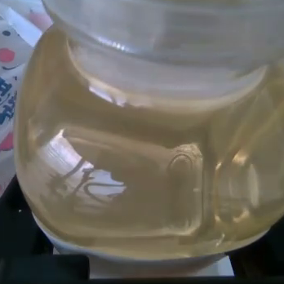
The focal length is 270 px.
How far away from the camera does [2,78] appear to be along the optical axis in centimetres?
20.8

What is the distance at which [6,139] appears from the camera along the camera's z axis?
206mm

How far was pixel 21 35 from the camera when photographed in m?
0.182

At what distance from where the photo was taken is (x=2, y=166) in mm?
205

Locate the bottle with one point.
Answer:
[165, 165]

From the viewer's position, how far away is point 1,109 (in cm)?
20.5
